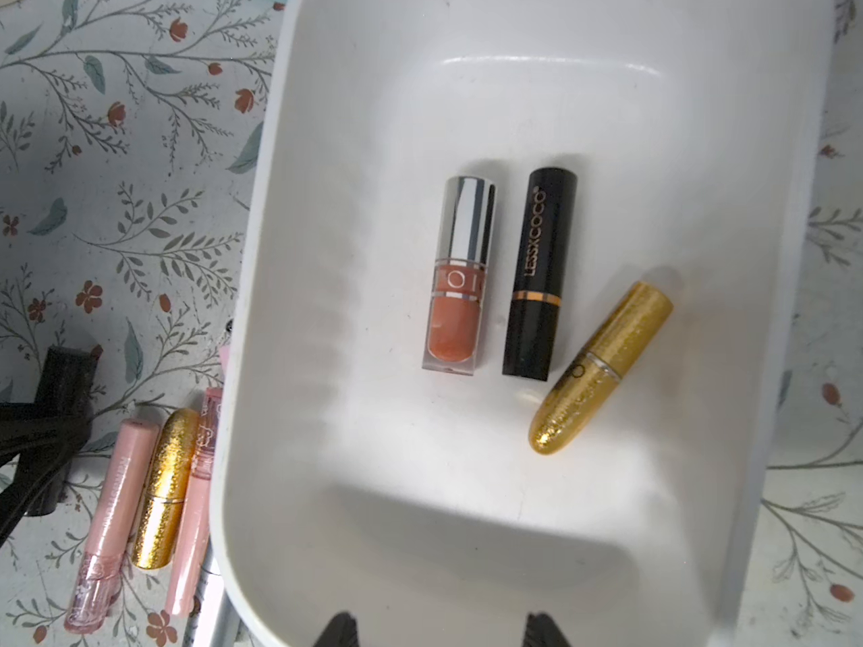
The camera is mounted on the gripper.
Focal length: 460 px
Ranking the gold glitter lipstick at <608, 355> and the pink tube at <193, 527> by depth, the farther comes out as the pink tube.
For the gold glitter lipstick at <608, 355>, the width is 1.9 cm.
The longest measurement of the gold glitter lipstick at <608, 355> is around 7.6 cm.
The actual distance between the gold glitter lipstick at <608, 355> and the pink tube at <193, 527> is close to 20.5 cm.
